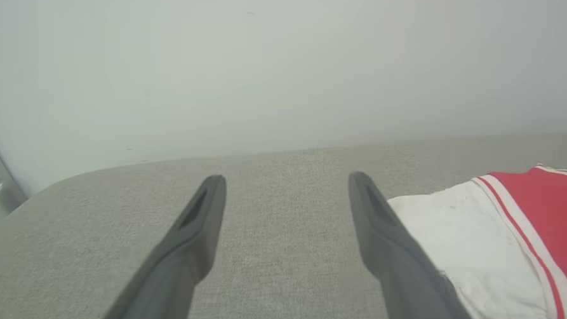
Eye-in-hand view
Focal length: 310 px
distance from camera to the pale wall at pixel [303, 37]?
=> 20.0 in
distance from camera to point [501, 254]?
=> 8.6 in
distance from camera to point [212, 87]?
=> 21.8 in
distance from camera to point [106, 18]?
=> 19.7 in
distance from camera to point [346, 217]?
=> 11.0 in
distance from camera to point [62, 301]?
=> 9.3 in
